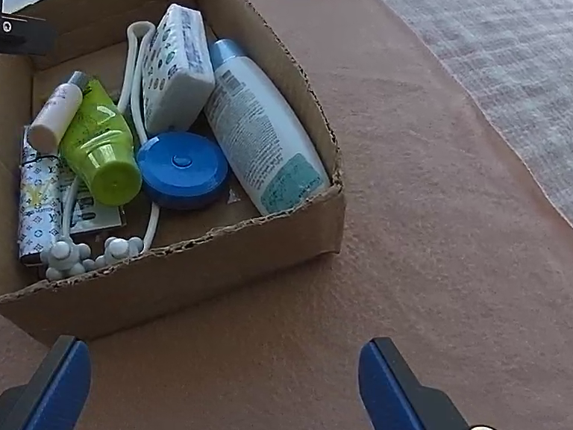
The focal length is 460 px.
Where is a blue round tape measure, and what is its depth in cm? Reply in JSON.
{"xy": [183, 170], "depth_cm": 23.8}
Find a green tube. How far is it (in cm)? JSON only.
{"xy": [101, 145], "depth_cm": 22.7}
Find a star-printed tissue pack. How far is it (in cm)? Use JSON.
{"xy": [179, 63], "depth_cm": 24.0}
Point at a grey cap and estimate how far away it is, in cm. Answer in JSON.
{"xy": [78, 79], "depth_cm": 28.3}
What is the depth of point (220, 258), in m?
0.186
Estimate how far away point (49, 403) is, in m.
0.085
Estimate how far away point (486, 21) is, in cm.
33.1
